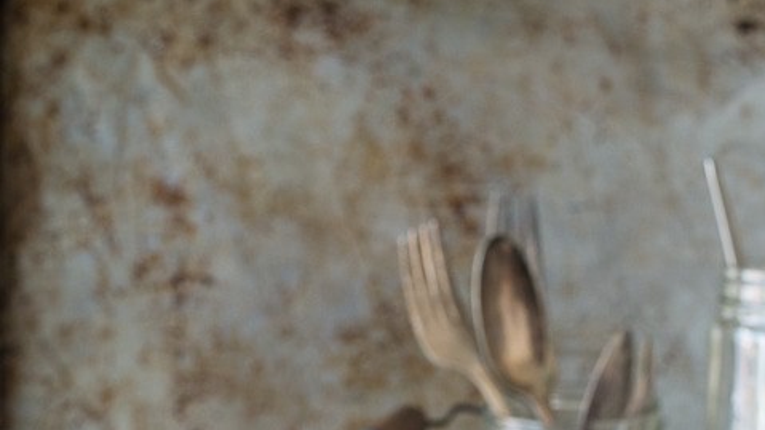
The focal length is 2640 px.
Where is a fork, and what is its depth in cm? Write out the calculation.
Location: (443, 312)
Edges: (406, 232), (497, 416)
Apparent size = sqrt((497 - 406)^2 + (416 - 232)^2) = 205 px
Physical size ≈ 10.4 cm
Distance from the camera = focal length * physical size / apparent size = 2640 * 10.4 / 205 = 133.9 cm
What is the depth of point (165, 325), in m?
1.541
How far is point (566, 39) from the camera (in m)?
1.485
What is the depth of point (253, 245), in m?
1.524
